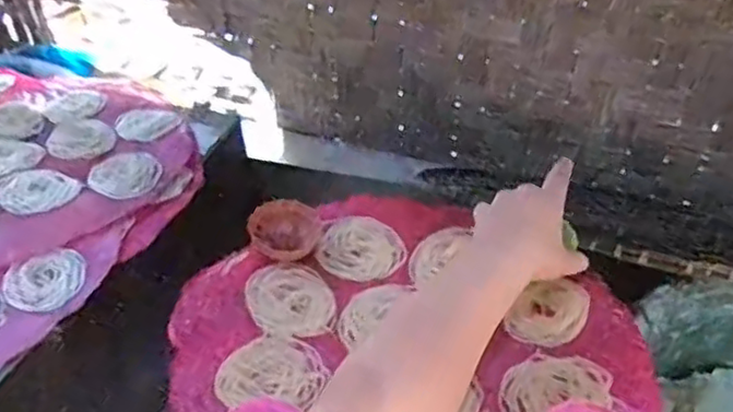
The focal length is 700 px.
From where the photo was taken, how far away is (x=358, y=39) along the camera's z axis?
0.977 meters

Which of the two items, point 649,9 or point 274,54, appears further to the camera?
point 274,54

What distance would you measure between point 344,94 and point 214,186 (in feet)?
1.115

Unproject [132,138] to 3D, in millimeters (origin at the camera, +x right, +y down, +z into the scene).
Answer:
(-270, -78, 827)

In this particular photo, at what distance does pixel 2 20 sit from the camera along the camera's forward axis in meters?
1.263

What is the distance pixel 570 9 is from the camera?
2.714ft

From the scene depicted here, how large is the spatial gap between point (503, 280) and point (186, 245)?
0.375 metres

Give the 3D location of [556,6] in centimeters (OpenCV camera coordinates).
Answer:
(22.7, -23.9, 83.2)

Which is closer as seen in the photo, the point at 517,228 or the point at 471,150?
the point at 517,228

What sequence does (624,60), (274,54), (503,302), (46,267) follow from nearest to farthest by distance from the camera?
(503,302) < (46,267) < (624,60) < (274,54)

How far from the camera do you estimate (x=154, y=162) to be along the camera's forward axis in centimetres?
78.1

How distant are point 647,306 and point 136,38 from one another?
1.070 metres

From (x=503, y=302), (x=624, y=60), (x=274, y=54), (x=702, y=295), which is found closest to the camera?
(x=503, y=302)

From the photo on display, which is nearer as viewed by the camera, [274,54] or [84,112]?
[84,112]

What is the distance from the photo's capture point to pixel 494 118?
96.4cm

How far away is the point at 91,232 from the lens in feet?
2.304

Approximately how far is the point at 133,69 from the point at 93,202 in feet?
2.215

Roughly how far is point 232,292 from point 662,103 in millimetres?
586

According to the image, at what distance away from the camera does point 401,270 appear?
0.609 meters

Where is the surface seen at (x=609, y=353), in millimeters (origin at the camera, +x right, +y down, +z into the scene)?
(188, 114, 531)

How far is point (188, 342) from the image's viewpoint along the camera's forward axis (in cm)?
53.8

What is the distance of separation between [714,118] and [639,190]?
139 millimetres

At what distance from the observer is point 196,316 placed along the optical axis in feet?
1.825
